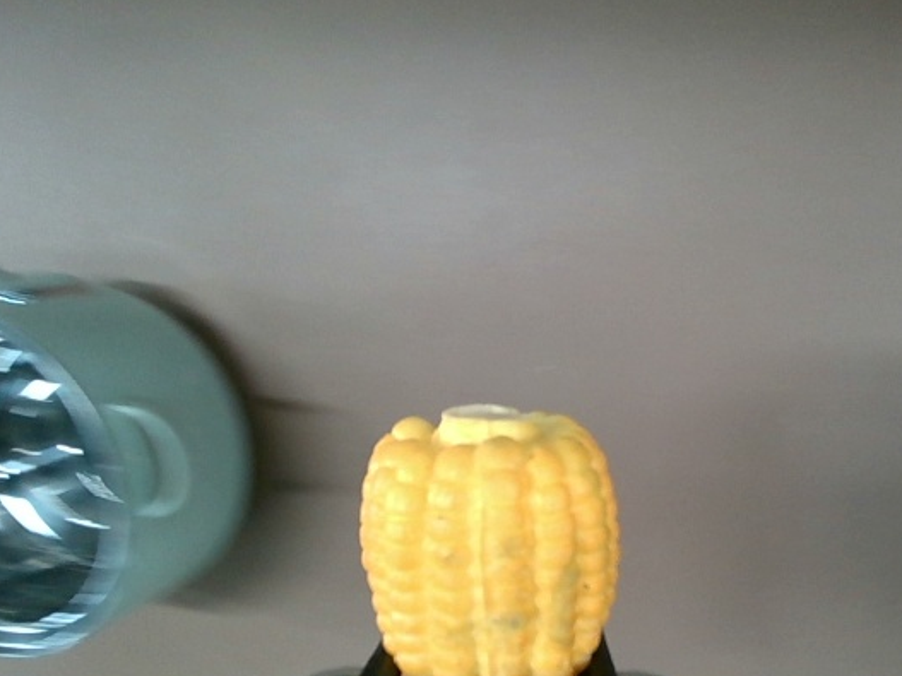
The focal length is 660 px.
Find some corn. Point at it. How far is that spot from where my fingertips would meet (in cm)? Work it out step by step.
Where the fingertips would meet: pixel (503, 644), depth ≈ 16.4 cm
Corn: pixel (486, 510), depth ≈ 11.1 cm
Forward = object depth − fingertip depth = 11.1 − 16.4 = -5.3 cm
Right of the fingertips ≈ 0.1 cm
Down from the fingertips ≈ -4.2 cm
Total distance = √(forward² + right² + down²) = √((-5.3)² + 0.1² + (-4.2)²) = 6.8 cm
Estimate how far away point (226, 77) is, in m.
0.466
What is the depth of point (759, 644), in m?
0.462
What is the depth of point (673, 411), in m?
0.443
